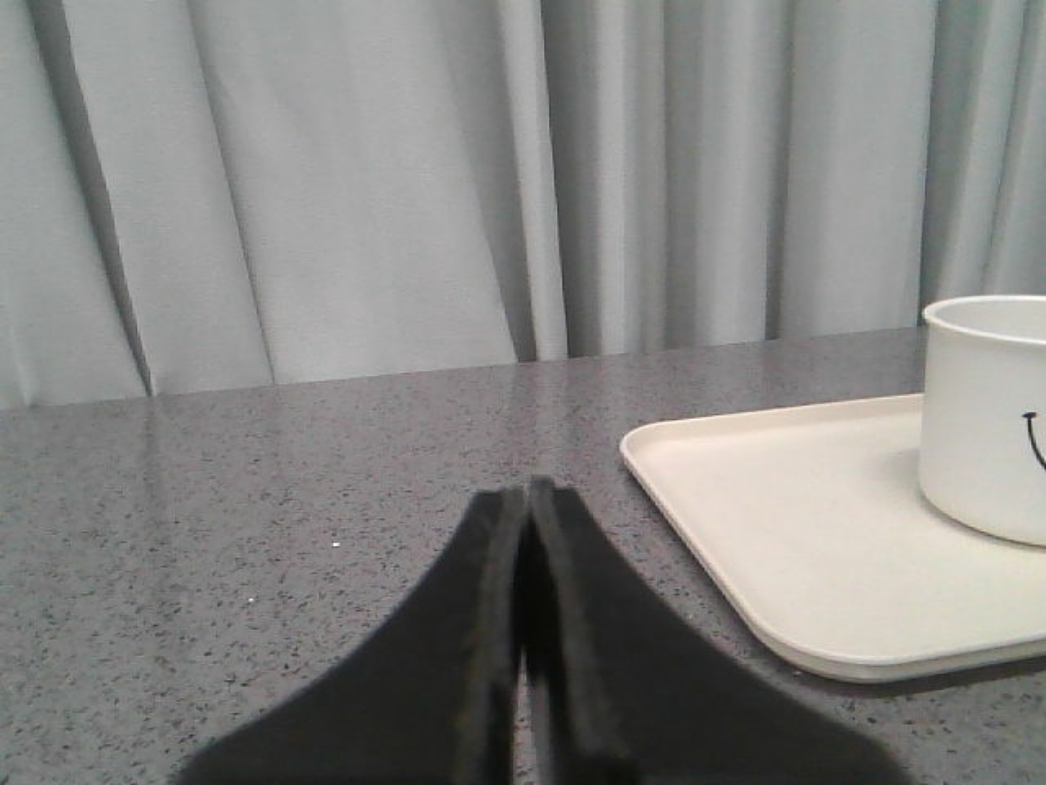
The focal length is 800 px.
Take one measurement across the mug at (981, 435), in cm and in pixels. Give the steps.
Real size: about 10.9 cm
Opposite edges: (981, 296), (981, 532)
Size in the image = 532 - 296 = 236 px
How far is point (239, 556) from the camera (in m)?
0.360
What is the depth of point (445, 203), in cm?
60.5
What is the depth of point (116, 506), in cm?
41.9
